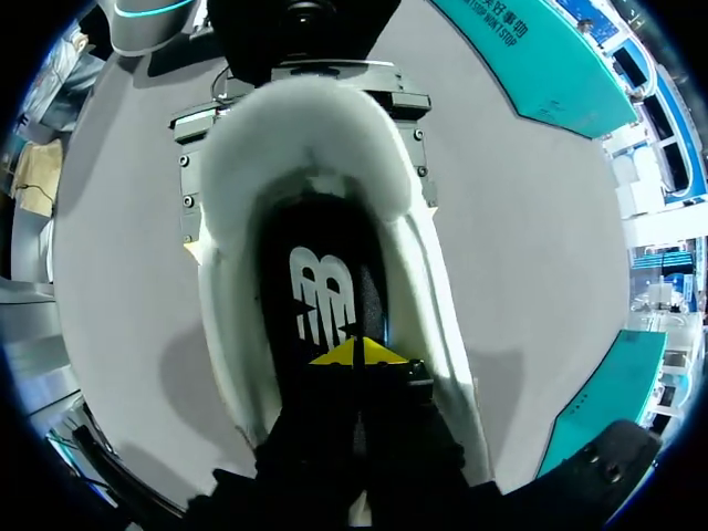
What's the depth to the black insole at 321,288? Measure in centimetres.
The camera is 10.6cm from the black insole at 321,288.
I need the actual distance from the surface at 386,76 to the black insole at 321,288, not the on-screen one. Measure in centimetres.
I'd say 10.6cm.
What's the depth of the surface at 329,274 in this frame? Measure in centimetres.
Depth: 10.6cm.
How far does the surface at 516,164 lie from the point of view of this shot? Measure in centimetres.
It's about 18.5cm away.
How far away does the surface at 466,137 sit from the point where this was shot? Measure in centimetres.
I'd say 17.6cm.
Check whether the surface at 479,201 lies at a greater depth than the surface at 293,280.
Yes
